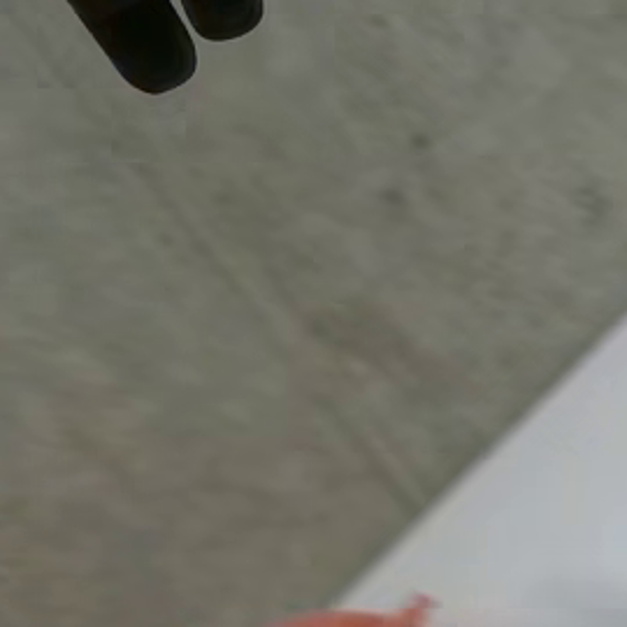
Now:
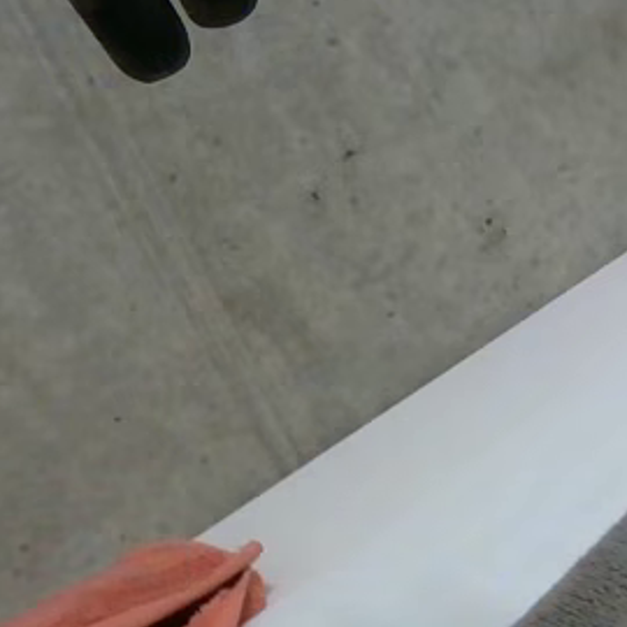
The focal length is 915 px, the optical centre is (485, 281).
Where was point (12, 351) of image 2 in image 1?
[83, 428]
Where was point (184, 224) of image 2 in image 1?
[251, 249]
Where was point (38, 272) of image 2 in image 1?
[96, 331]
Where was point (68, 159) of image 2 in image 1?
[108, 196]
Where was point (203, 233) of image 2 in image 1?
[274, 256]
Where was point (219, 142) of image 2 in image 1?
[273, 151]
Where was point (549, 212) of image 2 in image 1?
out of view
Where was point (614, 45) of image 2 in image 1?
out of view
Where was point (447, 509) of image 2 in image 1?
out of view
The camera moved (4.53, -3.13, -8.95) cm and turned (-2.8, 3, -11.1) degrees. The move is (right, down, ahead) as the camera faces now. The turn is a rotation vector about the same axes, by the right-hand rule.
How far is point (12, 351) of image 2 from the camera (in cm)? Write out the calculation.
Match in image 1: (83, 428)
Lens distortion: small
Corrected for the turn = (83, 428) rotated by (2.8, -3, 11.1) degrees = (10, 300)
Parallax in y = 300 - 351 = -51 px
Pixels from centre = 300 - 281 = 19 px
Depth = (focal length * move down - pixels from centre * move ahead) / parallax = (915 * (-3.13) - 19 * (-8.95)) / (-51) = (-2863.95 - (-170.05)) / (-51) = -2693.9 / (-51) = 52.8 cm
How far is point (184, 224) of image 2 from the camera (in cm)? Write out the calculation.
Match in image 1: (251, 249)
Lens distortion: small
Corrected for the turn = (251, 249) rotated by (2.8, -3, 11.1) degrees = (214, 154)
Parallax in y = 154 - 224 = -70 px
Pixels from centre = 154 - 281 = -127 px
Depth = (focal length * move down - pixels from centre * move ahead) / parallax = (915 * (-3.13) - (-127) * (-8.95)) / (-70) = (-2863.95 - 1136.65) / (-70) = -4000.6 / (-70) = 57.2 cm
